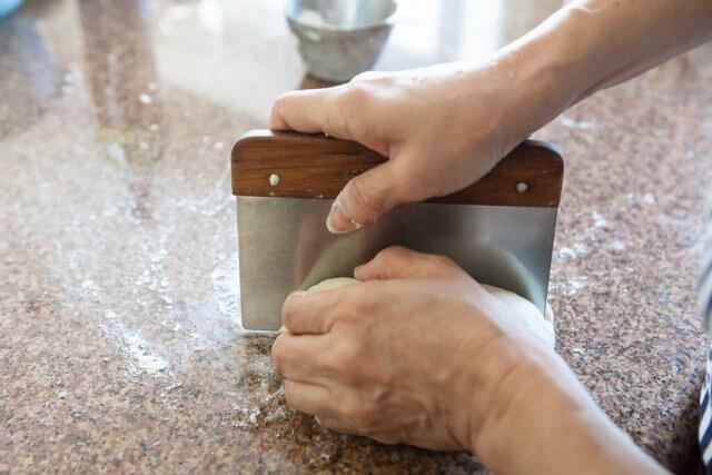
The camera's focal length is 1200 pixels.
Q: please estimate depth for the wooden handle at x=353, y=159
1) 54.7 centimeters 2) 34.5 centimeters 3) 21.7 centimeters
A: 1
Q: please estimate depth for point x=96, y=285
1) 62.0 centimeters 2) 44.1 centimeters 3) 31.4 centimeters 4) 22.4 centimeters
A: 1
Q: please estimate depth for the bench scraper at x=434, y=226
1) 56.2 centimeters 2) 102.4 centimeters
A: 1
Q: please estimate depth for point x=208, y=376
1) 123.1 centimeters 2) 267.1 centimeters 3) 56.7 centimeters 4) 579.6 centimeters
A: 3
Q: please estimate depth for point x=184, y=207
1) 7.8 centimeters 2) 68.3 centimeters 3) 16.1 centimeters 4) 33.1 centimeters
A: 2
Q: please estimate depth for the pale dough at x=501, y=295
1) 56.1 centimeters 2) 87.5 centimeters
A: 1
